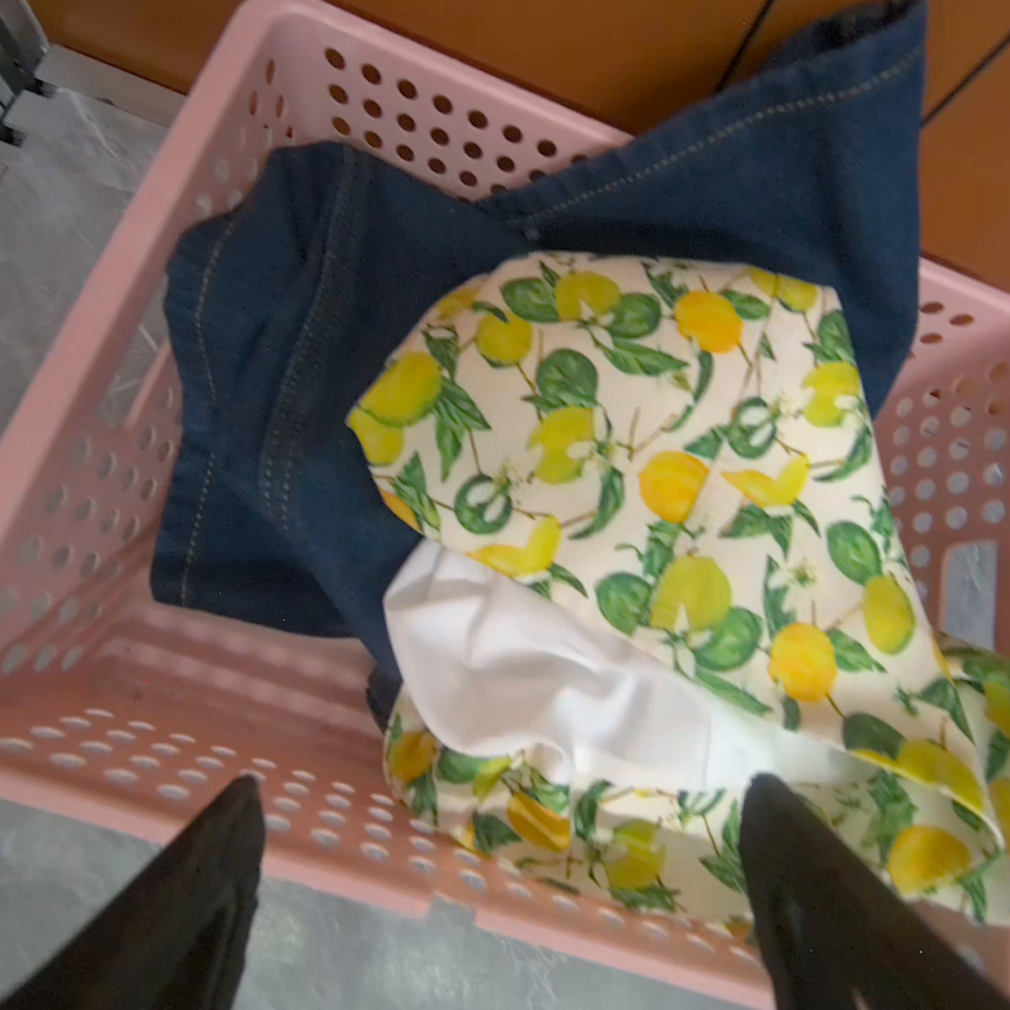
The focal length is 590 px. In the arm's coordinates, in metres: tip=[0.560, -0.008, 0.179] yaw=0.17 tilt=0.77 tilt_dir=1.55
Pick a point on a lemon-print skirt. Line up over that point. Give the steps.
Lemon-print skirt: at (688, 468)
Going straight down, the gripper lands at: (445, 739)
Offset right in the image ≈ 0.072 m
Offset up in the image ≈ 0.076 m
Image right, in the arm's axes = (cos(yaw), sin(yaw)) = (cos(0.17), sin(0.17)) = (0.986, 0.169)
Image up, in the arm's axes = (-sin(yaw), cos(yaw)) = (-0.169, 0.986)
Move = offset right × image right + offset up × image up = 0.072 × (0.986, 0.169) + 0.076 × (-0.169, 0.986) = (0.058, 0.087) m
Goal = tip + move = (0.560, -0.008) + (0.058, 0.087) = (0.618, 0.079) m
Length of the move = √(0.058² + 0.087²) = 0.105 m
Already lined up (within 0.02 m)? 0.105 ≥ 0.02, so no
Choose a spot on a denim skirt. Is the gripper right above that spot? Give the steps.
Denim skirt: at (314, 369)
Going straight down, the gripper lands at: (445, 739)
Offset right in the image ≈ -0.047 m
Offset up in the image ≈ 0.110 m
Image right, in the arm's axes = (cos(yaw), sin(yaw)) = (cos(0.17), sin(0.17)) = (0.986, 0.169)
Image up, in the arm's axes = (-sin(yaw), cos(yaw)) = (-0.169, 0.986)
Move = offset right × image right + offset up × image up = -0.047 × (0.986, 0.169) + 0.110 × (-0.169, 0.986) = (-0.065, 0.101) m
Goal = tip + move = (0.560, -0.008) + (-0.065, 0.101) = (0.495, 0.093) m
Length of the move = √((-0.065)² + 0.101²) = 0.120 m
Lined up (within 0.02 m)? 0.120 ≥ 0.02, so no
